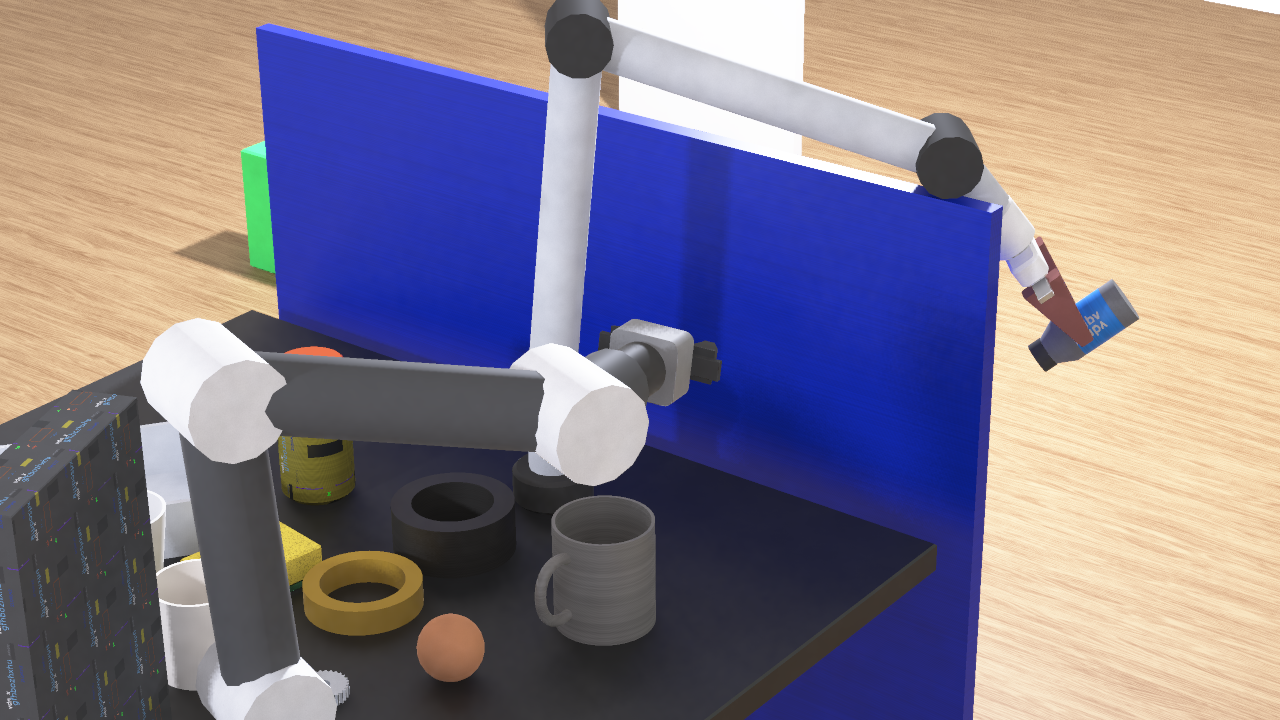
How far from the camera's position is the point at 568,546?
2.053 meters

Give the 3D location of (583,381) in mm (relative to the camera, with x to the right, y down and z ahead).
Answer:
(-40, 15, 1730)

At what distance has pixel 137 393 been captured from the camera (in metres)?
2.538

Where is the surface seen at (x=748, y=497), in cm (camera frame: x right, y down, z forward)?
(10.4, 13.2, 232.0)

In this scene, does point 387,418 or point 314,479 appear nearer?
point 387,418

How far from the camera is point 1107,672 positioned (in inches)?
134.80

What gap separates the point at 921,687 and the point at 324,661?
632 millimetres

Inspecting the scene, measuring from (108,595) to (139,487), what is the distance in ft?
0.289

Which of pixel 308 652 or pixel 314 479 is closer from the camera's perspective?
pixel 308 652

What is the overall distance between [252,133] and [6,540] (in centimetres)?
386.4

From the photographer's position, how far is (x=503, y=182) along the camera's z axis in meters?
2.488

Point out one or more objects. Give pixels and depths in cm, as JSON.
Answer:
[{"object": "bottle", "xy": [1099, 320], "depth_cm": 224.5}]

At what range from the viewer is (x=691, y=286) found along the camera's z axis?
93.66 inches

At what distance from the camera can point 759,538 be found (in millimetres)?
2248

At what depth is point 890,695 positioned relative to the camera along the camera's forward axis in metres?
2.406

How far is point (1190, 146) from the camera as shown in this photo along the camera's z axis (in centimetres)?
534.3

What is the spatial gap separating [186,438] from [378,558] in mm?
501

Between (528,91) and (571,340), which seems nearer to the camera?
(571,340)
